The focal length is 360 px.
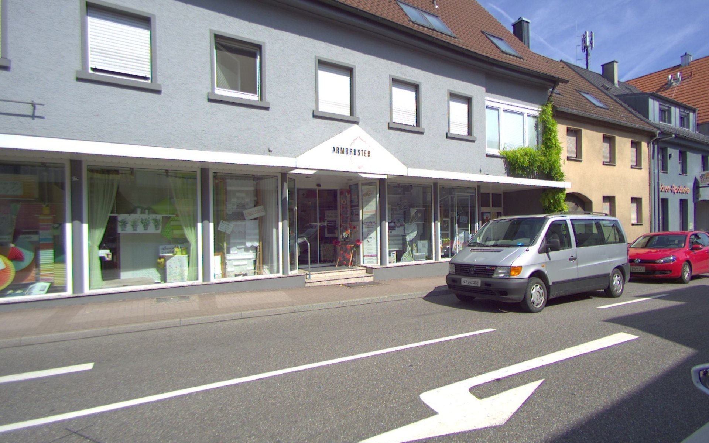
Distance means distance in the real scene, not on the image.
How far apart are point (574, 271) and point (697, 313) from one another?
1918 mm

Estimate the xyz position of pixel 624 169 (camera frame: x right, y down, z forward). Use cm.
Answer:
(1281, -252, 1742)

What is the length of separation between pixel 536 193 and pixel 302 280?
33.7 feet

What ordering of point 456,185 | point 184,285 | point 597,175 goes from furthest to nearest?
point 597,175, point 456,185, point 184,285

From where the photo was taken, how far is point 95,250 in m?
7.08

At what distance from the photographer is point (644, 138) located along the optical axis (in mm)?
18424

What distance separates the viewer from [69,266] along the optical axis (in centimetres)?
676

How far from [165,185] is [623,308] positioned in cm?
952

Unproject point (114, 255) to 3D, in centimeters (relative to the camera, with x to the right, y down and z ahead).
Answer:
(-550, 68, 824)

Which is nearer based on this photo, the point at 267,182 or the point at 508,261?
the point at 508,261

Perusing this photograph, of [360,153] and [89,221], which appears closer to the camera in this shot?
[89,221]

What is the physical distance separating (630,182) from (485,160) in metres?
10.2

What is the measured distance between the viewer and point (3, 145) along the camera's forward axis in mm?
6070

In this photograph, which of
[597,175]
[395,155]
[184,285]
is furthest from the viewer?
[597,175]

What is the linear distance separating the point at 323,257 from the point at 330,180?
103 inches

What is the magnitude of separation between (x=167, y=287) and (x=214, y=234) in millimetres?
1776

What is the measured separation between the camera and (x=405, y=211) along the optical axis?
11998 mm

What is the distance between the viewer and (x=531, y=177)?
41.6 feet

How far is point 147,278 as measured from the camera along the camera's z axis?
25.2 feet

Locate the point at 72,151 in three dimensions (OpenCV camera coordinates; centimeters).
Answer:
(-524, -128, 669)

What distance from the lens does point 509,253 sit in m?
6.74

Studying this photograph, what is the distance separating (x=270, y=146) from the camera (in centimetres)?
862
